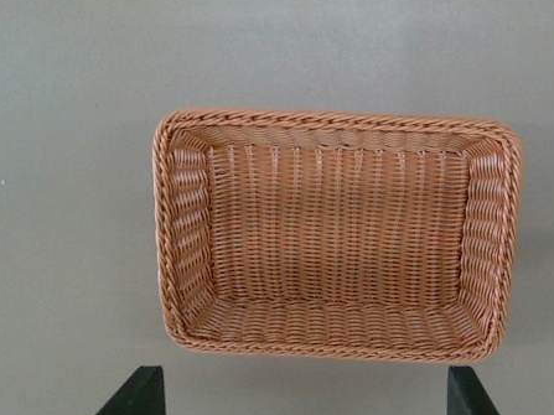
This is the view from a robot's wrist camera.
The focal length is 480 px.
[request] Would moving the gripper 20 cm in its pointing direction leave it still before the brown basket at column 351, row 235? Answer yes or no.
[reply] yes
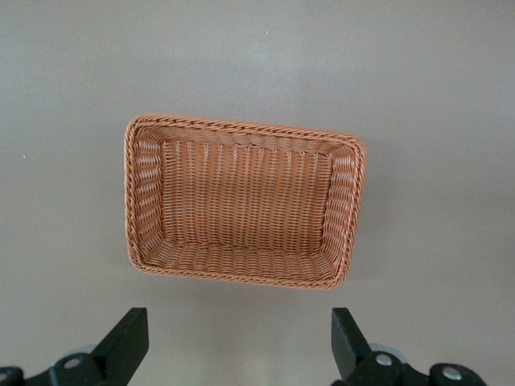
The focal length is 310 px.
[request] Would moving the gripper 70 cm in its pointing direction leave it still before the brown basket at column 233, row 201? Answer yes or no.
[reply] no
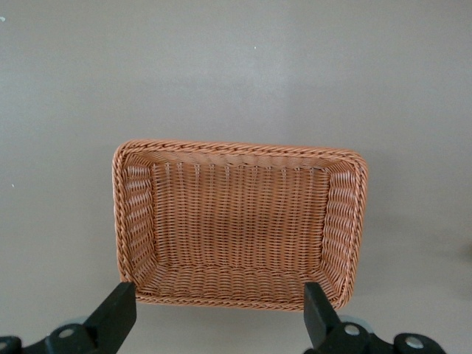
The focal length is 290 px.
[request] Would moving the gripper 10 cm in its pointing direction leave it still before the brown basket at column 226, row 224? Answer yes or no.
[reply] yes
